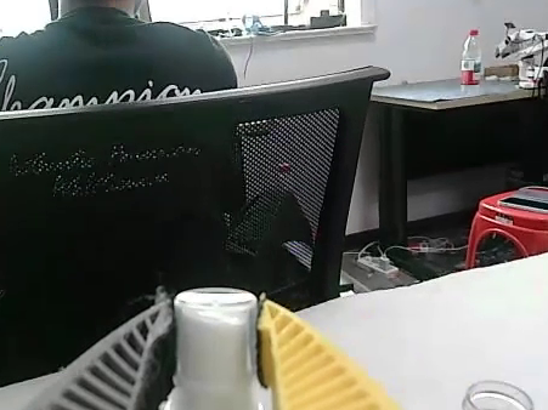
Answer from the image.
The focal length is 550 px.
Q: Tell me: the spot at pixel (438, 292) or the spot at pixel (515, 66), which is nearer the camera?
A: spot at pixel (438, 292)
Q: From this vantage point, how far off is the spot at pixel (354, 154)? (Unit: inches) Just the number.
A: 22
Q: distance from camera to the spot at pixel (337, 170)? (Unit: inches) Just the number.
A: 22
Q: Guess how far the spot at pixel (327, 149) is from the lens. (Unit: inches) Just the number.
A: 21
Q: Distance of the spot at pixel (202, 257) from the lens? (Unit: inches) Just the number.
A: 22
